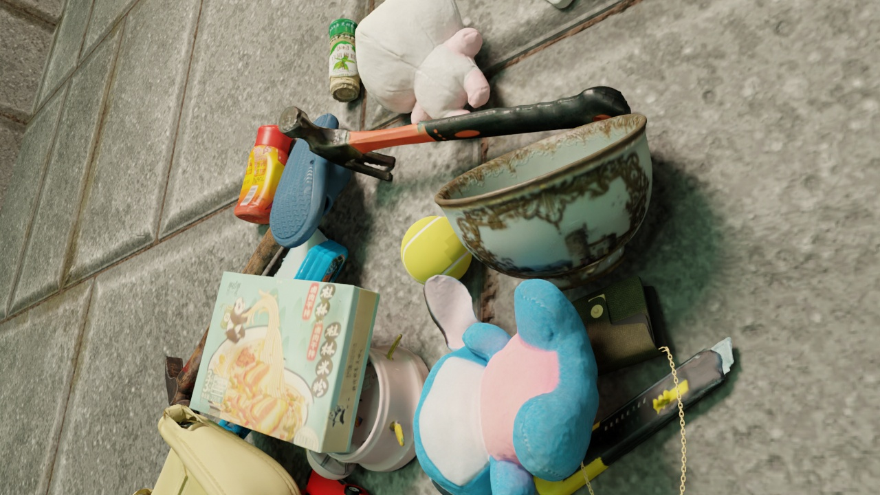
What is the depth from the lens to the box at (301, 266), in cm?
73.7
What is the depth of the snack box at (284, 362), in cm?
59.9
